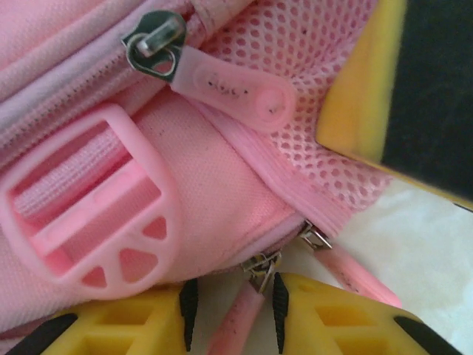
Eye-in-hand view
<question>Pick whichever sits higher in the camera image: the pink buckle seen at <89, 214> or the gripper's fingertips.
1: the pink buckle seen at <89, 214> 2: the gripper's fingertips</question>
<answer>1</answer>
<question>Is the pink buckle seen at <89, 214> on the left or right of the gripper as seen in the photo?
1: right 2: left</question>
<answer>2</answer>
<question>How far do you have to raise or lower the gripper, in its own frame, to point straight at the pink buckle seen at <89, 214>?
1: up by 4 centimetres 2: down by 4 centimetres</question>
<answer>1</answer>
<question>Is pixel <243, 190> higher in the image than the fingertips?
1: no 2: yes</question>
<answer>2</answer>
